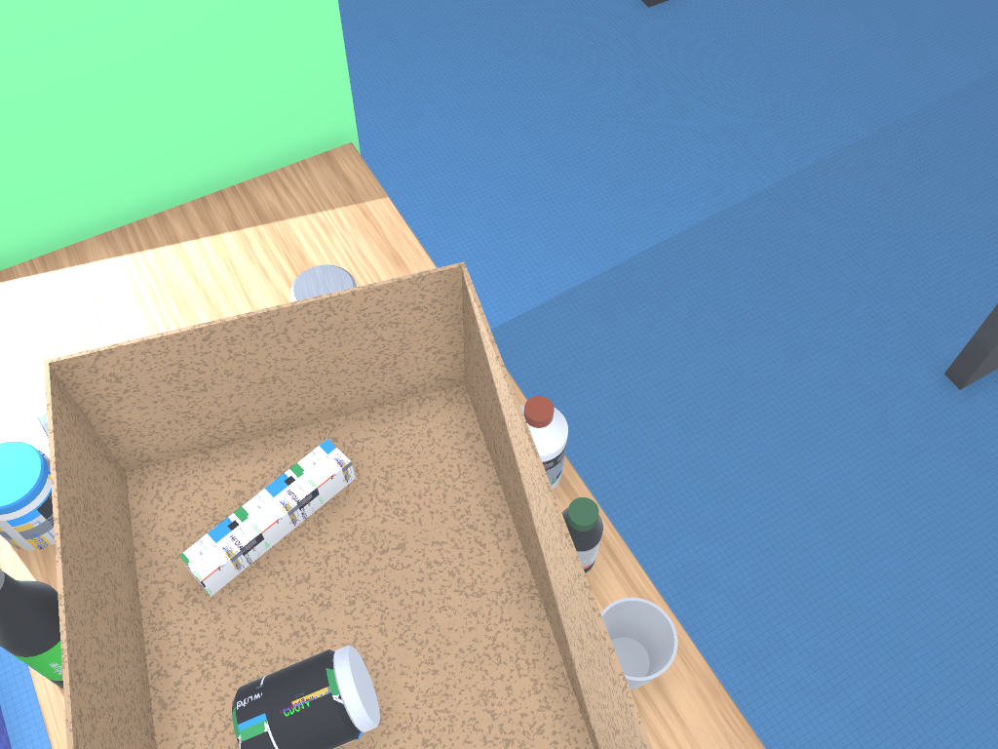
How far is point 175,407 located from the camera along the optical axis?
951 millimetres

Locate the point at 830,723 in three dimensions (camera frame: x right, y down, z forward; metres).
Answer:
(0.572, 0.600, 1.587)

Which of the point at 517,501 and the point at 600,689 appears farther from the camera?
the point at 517,501

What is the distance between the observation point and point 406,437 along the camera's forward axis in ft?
3.443

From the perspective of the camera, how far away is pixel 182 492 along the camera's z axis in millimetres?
1008

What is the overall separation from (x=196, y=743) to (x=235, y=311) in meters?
0.512

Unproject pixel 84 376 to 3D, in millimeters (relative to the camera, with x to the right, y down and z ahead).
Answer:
(-391, 2, 869)

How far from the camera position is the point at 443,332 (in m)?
0.990

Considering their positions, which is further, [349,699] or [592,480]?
[592,480]

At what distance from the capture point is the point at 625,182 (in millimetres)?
2289

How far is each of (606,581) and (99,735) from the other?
1.618 ft

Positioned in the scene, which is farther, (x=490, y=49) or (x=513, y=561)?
(x=490, y=49)

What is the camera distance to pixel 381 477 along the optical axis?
1.021 meters

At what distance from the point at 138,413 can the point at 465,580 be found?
1.234ft

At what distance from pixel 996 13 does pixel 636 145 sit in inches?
48.80

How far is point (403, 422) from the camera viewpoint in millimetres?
1060

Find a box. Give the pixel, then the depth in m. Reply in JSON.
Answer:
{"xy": [268, 517], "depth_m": 0.947}

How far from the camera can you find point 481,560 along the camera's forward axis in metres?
0.970
